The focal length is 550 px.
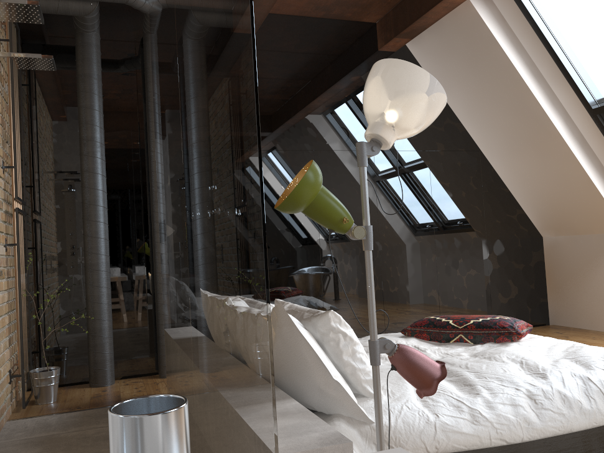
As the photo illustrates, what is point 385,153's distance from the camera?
5.77 metres

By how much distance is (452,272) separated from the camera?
5.96 m

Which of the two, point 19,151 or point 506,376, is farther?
point 19,151

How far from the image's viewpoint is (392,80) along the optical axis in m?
1.63

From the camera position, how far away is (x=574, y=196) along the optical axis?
558 cm

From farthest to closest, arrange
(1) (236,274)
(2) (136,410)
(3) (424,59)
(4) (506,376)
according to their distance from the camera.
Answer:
(3) (424,59), (4) (506,376), (1) (236,274), (2) (136,410)

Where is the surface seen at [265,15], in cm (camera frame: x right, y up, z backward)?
(-33, 190, -498)

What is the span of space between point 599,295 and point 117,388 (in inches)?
187

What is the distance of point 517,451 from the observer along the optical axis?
2.25 metres

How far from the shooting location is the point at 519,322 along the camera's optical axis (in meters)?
3.46

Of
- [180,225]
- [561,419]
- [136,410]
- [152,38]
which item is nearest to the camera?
[136,410]

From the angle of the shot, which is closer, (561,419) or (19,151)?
(561,419)

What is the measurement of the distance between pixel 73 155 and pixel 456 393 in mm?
3814

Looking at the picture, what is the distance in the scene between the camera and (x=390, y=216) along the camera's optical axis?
18.9 feet

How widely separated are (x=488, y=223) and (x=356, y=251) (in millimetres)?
1647

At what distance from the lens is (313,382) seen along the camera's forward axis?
2.06 m

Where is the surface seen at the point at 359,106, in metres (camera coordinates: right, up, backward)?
(0.60, 1.24, -5.71)

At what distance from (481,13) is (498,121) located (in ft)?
3.82

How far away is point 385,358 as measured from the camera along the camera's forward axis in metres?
3.09

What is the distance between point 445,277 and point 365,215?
451 cm

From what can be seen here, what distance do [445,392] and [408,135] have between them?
1.17 metres

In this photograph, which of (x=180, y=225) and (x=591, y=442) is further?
(x=180, y=225)

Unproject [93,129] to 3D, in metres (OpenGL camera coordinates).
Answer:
(-1.73, 0.80, -4.57)
